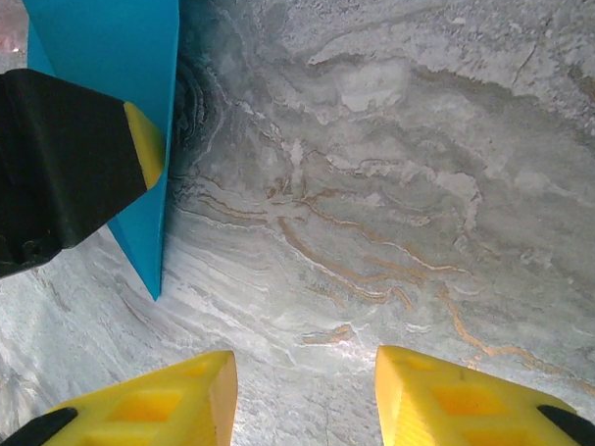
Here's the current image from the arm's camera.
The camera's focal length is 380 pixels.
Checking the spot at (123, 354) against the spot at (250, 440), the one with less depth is the spot at (250, 440).
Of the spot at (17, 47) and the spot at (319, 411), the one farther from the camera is the spot at (17, 47).
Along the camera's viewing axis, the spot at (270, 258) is 161 millimetres out.
